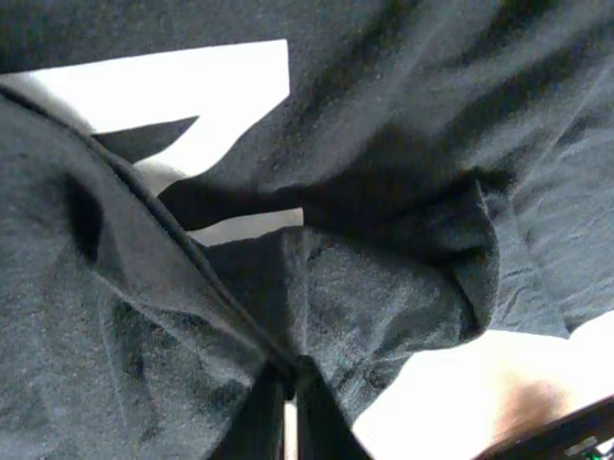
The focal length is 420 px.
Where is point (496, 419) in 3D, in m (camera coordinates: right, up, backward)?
(0.146, -0.146, -0.321)

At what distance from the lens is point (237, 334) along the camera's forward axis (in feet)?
0.359

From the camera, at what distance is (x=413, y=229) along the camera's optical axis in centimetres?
14.6

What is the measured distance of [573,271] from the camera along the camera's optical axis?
238 millimetres

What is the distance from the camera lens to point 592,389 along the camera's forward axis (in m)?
0.389

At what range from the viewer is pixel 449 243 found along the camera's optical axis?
14.2 centimetres

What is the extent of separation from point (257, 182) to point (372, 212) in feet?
0.144

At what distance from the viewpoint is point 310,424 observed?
0.207ft

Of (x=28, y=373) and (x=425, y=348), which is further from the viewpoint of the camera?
(x=425, y=348)

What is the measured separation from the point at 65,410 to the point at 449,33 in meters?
0.155

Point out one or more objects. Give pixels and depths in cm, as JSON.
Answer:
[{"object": "shirt", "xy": [397, 294], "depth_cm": 13.5}]

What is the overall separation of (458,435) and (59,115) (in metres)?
0.322

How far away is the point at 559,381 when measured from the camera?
0.335 m

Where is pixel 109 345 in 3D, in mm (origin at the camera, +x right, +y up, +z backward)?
(-56, -33, -116)

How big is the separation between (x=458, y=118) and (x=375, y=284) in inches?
2.40

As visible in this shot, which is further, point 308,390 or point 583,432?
point 583,432

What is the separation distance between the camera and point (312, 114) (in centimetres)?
11.6
